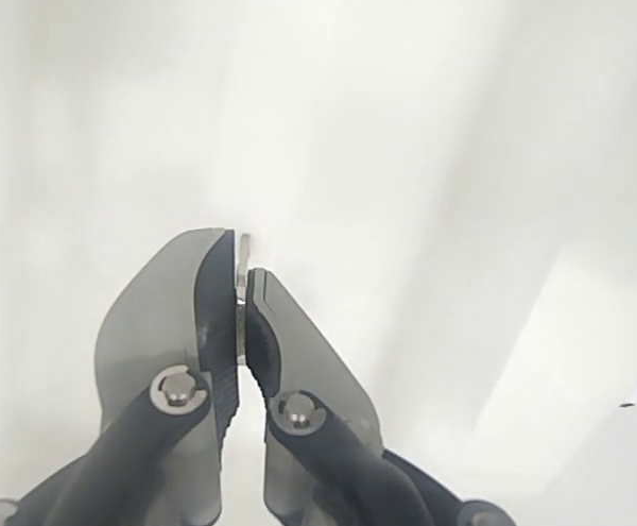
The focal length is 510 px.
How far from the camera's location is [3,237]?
6.31 inches

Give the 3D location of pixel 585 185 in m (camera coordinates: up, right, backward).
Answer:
(0.030, 0.104, -0.212)

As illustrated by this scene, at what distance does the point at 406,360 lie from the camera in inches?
9.37

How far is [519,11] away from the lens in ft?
0.56

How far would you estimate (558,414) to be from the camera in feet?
0.94

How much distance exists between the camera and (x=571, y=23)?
178mm

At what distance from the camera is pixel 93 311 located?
0.601 feet

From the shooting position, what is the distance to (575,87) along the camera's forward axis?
190 mm

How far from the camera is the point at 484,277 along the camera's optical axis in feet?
0.73

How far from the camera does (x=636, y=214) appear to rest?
0.23m

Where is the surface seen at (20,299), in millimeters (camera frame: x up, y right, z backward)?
(-13, -109, -173)

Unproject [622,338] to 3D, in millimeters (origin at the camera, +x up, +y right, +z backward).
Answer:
(-37, 149, -266)
